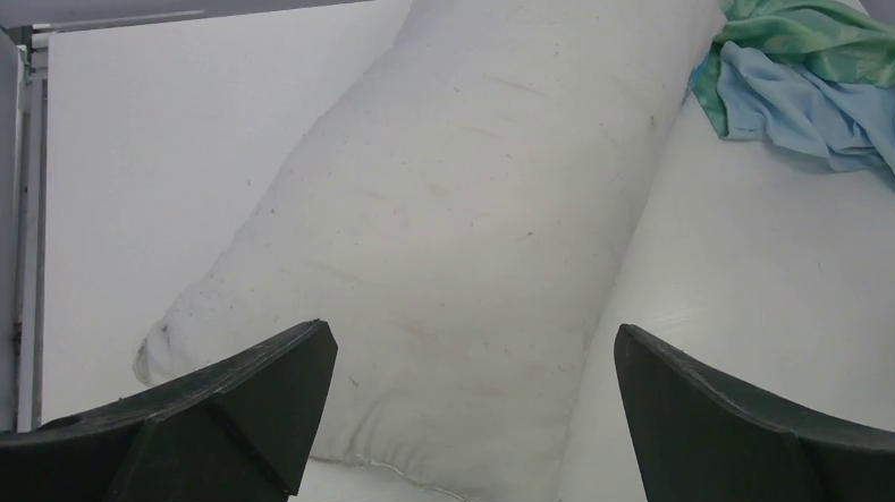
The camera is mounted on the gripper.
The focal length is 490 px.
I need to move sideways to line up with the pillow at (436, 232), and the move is 3.0 centimetres left.
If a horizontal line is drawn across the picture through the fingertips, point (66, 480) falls below it.
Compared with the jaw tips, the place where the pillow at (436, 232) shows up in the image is higher.
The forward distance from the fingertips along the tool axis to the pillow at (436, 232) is 13.8 centimetres.
